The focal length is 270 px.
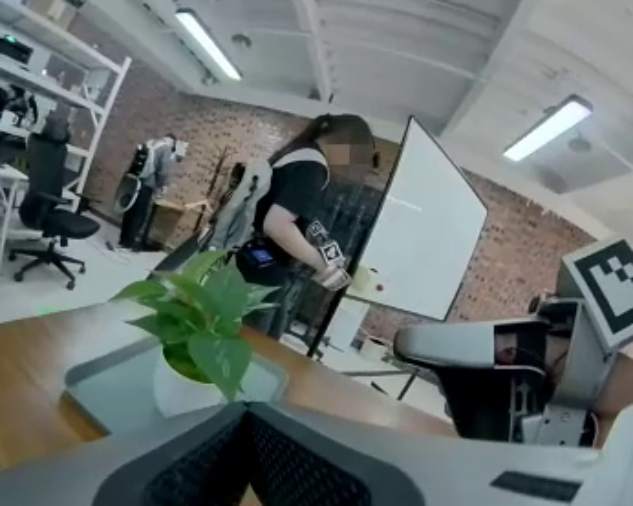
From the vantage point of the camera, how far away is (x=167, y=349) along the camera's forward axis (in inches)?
10.81

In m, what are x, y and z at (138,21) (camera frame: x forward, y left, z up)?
(2.196, 1.864, 2.743)

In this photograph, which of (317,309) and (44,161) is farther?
(317,309)

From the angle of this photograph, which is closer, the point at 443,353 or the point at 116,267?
the point at 443,353

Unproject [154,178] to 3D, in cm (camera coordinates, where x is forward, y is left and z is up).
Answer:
(284.7, 187.9, 92.3)

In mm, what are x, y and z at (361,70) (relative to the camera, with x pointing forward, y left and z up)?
(2946, -592, 2098)

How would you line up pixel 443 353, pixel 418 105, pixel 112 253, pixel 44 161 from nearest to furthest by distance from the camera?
pixel 443 353 → pixel 44 161 → pixel 112 253 → pixel 418 105

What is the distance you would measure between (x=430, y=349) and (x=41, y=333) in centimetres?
48.2

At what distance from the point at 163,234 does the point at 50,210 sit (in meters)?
2.130

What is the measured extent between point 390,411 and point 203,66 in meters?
4.737

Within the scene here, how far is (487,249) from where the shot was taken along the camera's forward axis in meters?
3.274

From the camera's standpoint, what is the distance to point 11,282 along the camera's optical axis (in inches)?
45.19

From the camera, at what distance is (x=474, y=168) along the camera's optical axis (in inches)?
131.88

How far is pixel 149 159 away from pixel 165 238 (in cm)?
123.5

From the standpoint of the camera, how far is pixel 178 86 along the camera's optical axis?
3539 mm

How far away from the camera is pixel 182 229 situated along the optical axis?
11.631 ft

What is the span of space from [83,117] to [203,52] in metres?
2.005

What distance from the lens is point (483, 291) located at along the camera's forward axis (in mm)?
3260

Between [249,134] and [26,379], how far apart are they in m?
3.967

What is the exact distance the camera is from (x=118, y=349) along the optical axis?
1.061 feet

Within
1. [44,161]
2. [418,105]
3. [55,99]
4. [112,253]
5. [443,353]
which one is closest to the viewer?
[443,353]

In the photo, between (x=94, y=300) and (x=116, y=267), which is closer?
(x=94, y=300)

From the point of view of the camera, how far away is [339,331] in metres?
3.055
